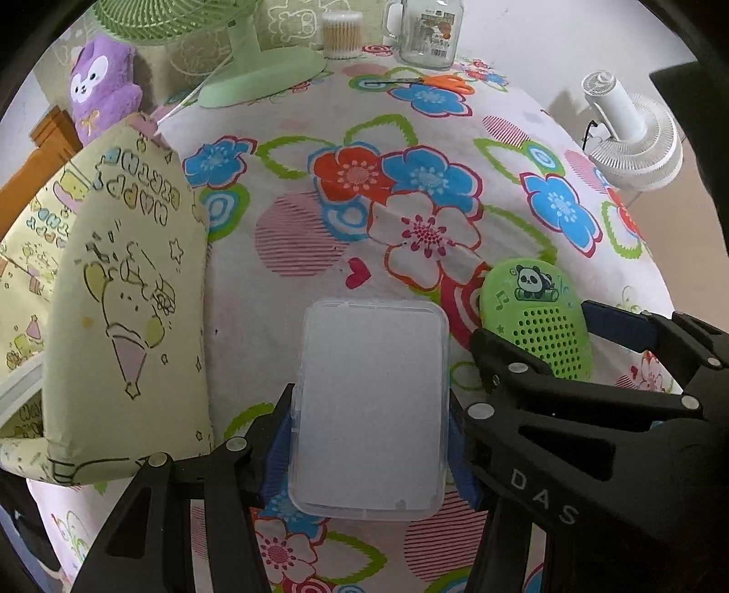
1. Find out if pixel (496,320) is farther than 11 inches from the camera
No.
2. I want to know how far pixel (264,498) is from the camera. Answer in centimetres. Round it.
About 6 centimetres.
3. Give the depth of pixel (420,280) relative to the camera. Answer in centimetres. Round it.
15 centimetres, roughly.
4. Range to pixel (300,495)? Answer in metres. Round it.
Pixel (300,495) sits about 0.08 metres away.
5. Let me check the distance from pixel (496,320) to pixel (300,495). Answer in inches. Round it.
It's about 5 inches.
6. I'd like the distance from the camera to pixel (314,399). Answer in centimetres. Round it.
Close to 10 centimetres.
